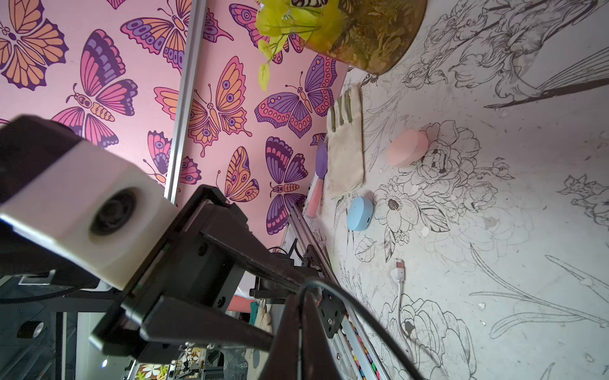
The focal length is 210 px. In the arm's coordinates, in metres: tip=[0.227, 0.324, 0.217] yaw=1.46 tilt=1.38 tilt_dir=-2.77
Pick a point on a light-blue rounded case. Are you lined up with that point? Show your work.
Light-blue rounded case: pixel (360, 213)
Where the gripper would land if lowered straight down: (554, 324)
Error right in the picture ≈ -0.162 m
Error up in the picture ≈ 0.158 m
Picture right, in the arm's axes = (cos(yaw), sin(yaw)) = (cos(1.46), sin(1.46)) = (0.111, 0.994)
Picture up, in the arm's axes = (-sin(yaw), cos(yaw)) = (-0.994, 0.111)
Move = error right · picture right + error up · picture up = -0.162 · (0.111, 0.994) + 0.158 · (-0.994, 0.111) = (-0.175, -0.143) m
Goal = tip + move = (0.227, 0.324) + (-0.175, -0.143) = (0.052, 0.181) m
Length of the move = √((-0.175)² + (-0.143)²) = 0.226 m
Lined up (within 0.02 m)? 0.226 ≥ 0.02, so no
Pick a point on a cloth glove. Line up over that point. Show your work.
Cloth glove: pixel (345, 154)
Where the gripper would land if lowered straight down: (554, 324)
Error right in the picture ≈ -0.190 m
Error up in the picture ≈ 0.309 m
Picture right, in the arm's axes = (cos(yaw), sin(yaw)) = (cos(1.46), sin(1.46)) = (0.111, 0.994)
Picture up, in the arm's axes = (-sin(yaw), cos(yaw)) = (-0.994, 0.111)
Move = error right · picture right + error up · picture up = -0.190 · (0.111, 0.994) + 0.309 · (-0.994, 0.111) = (-0.328, -0.155) m
Goal = tip + move = (0.227, 0.324) + (-0.328, -0.155) = (-0.101, 0.169) m
Length of the move = √((-0.328)² + (-0.155)²) = 0.363 m
Lined up to begin with (within 0.02 m)? 0.363 ≥ 0.02, so no
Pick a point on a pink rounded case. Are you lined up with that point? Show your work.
Pink rounded case: pixel (407, 152)
Where the gripper would land if lowered straight down: (554, 324)
Error right in the picture ≈ -0.046 m
Error up in the picture ≈ 0.189 m
Picture right, in the arm's axes = (cos(yaw), sin(yaw)) = (cos(1.46), sin(1.46)) = (0.111, 0.994)
Picture up, in the arm's axes = (-sin(yaw), cos(yaw)) = (-0.994, 0.111)
Move = error right · picture right + error up · picture up = -0.046 · (0.111, 0.994) + 0.189 · (-0.994, 0.111) = (-0.193, -0.025) m
Goal = tip + move = (0.227, 0.324) + (-0.193, -0.025) = (0.034, 0.299) m
Length of the move = √((-0.193)² + (-0.025)²) = 0.195 m
Lined up (within 0.02 m)? 0.195 ≥ 0.02, so no
